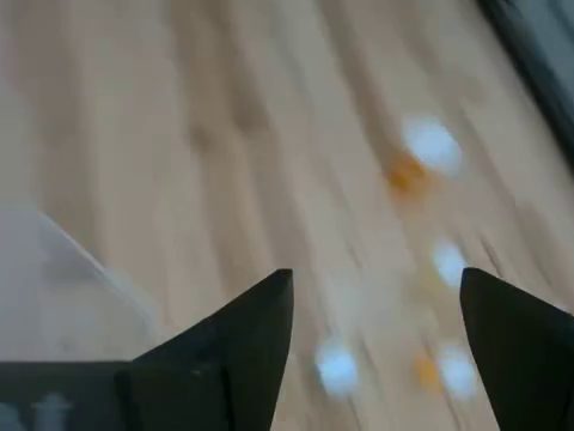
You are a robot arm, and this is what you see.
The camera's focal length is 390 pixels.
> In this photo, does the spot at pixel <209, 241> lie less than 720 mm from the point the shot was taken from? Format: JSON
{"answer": true}
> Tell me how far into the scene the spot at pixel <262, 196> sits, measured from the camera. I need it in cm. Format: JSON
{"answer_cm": 37.4}
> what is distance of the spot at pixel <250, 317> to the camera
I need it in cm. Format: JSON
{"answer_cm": 8.0}
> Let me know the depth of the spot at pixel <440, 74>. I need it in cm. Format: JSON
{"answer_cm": 46.0}
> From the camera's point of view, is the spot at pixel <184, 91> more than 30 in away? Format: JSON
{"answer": false}
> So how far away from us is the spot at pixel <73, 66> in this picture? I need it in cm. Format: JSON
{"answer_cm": 40.7}
